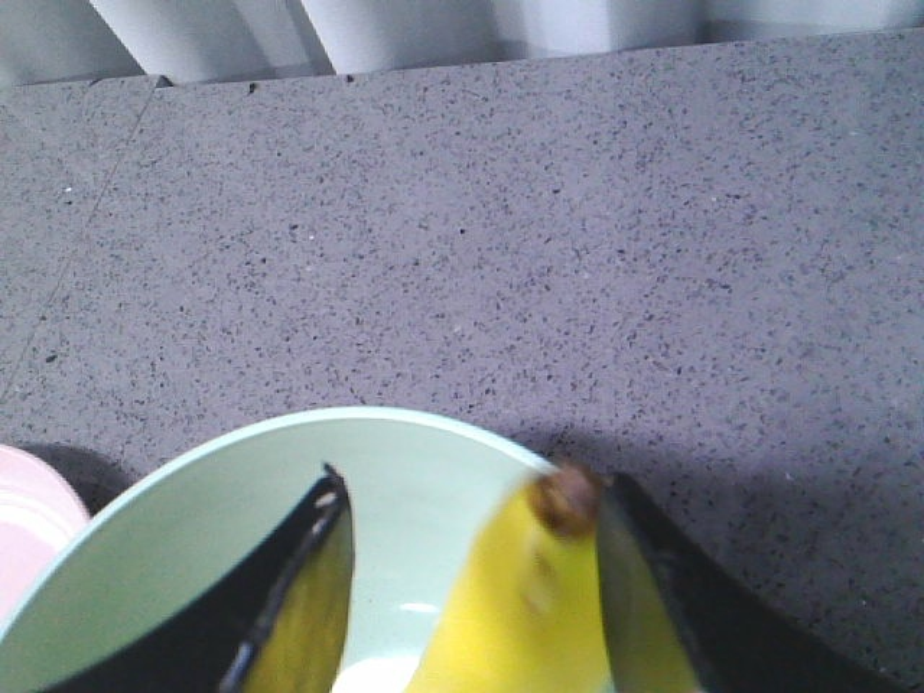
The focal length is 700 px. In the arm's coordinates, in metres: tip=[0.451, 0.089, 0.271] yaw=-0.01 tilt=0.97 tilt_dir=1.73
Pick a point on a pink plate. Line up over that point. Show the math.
Pink plate: pixel (44, 513)
Going straight down, the gripper lands at: (516, 578)
Error right in the image: about -0.211 m
Error up in the image: about 0.067 m
Image right, in the arm's axes = (cos(yaw), sin(yaw)) = (cos(-0.01), sin(-0.01)) = (1.000, -0.010)
Image up, in the arm's axes = (-sin(yaw), cos(yaw)) = (0.010, 1.000)
Move = error right * image right + error up * image up = -0.211 * (1.000, -0.010) + 0.067 * (0.010, 1.000) = (-0.210, 0.069) m
New position = tip + move = (0.451, 0.089) + (-0.210, 0.069) = (0.241, 0.158) m
Distance to move = sqrt((-0.210)^2 + 0.069^2) = 0.221 m
Lined up before moving (within 0.02 m)? 0.221 >= 0.02, so no
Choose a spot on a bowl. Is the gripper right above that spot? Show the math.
Bowl: pixel (428, 475)
Going straight down, the gripper lands at: (516, 578)
Error right in the image: about -0.030 m
Error up in the image: about 0.041 m
Image right, in the arm's axes = (cos(yaw), sin(yaw)) = (cos(-0.01), sin(-0.01)) = (1.000, -0.010)
Image up, in the arm's axes = (-sin(yaw), cos(yaw)) = (0.010, 1.000)
Move = error right * image right + error up * image up = -0.030 * (1.000, -0.010) + 0.041 * (0.010, 1.000) = (-0.030, 0.041) m
New position = tip + move = (0.451, 0.089) + (-0.030, 0.041) = (0.421, 0.130) m
Distance to move = sqrt((-0.030)^2 + 0.041^2) = 0.051 m
Lined up (within 0.02 m)? 0.051 >= 0.02, so no
